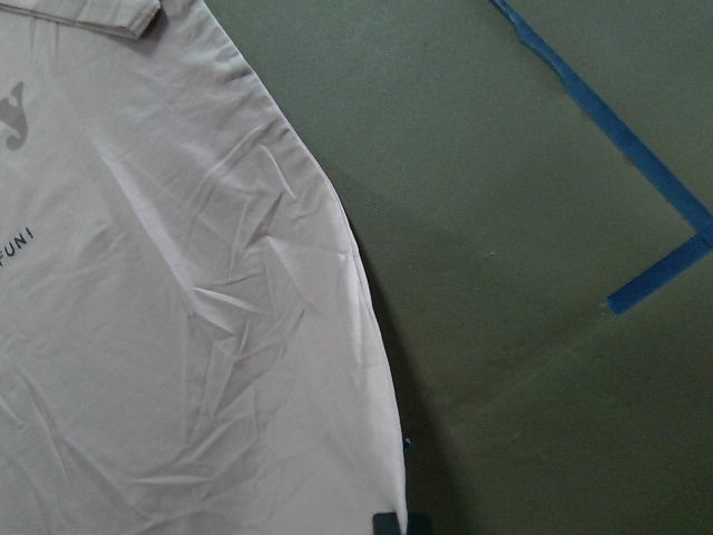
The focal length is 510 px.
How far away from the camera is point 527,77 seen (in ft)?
0.946

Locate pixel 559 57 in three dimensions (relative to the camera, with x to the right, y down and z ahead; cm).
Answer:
(11.2, -11.5, 28.5)

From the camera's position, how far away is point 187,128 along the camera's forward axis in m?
0.343

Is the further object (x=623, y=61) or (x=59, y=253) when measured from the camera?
(x=59, y=253)

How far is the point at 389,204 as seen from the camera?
299 mm

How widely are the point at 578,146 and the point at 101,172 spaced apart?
0.306 m

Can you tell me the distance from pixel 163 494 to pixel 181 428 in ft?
0.125

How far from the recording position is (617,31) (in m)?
0.278

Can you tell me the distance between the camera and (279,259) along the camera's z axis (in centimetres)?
30.0

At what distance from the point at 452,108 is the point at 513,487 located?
0.207 metres

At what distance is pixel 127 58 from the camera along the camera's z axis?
36.6cm

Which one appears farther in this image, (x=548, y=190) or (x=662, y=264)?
(x=548, y=190)

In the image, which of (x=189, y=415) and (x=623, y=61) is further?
(x=189, y=415)

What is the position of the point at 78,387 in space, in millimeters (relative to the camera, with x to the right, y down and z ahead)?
(-181, 79, 334)

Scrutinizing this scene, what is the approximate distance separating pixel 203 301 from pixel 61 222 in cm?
13.4

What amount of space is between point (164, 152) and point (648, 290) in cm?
30.2

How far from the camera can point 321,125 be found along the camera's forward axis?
31.8 cm

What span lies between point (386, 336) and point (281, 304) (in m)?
0.062

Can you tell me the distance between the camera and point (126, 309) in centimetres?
33.2

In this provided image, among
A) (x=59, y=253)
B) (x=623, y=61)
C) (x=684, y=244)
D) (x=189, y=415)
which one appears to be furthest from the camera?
(x=59, y=253)

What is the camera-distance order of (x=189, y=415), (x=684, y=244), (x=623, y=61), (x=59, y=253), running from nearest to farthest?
(x=684, y=244) → (x=623, y=61) → (x=189, y=415) → (x=59, y=253)

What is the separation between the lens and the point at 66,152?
1.206 ft

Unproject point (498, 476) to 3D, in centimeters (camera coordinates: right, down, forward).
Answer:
(7.1, 10.7, 26.1)
